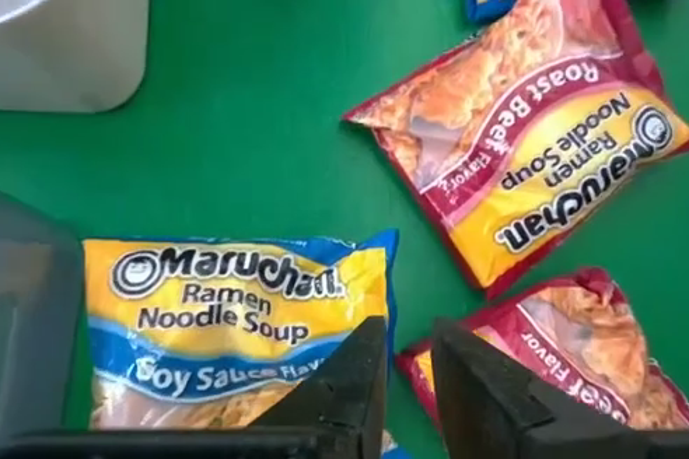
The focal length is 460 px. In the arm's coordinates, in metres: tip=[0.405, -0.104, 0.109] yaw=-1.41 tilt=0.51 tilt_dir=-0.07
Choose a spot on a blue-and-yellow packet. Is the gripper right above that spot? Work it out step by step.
Blue-and-yellow packet: pixel (238, 329)
Where the gripper would land: (361, 330)
Error right in the picture ≈ -0.051 m
Error up in the picture ≈ 0.001 m
Picture right, in the arm's axes = (cos(yaw), sin(yaw)) = (cos(-1.41), sin(-1.41)) = (0.160, -0.987)
Picture up, in the arm's axes = (-sin(yaw), cos(yaw)) = (0.987, 0.160)
Move = error right · picture right + error up · picture up = -0.051 · (0.160, -0.987) + 0.001 · (0.987, 0.160) = (-0.007, 0.050) m
Goal = tip + move = (0.405, -0.104) + (-0.007, 0.050) = (0.398, -0.054) m
Distance to move = √((-0.007)² + 0.050²) = 0.050 m
Lined up (within 0.02 m)? 0.050 ≥ 0.02, so no
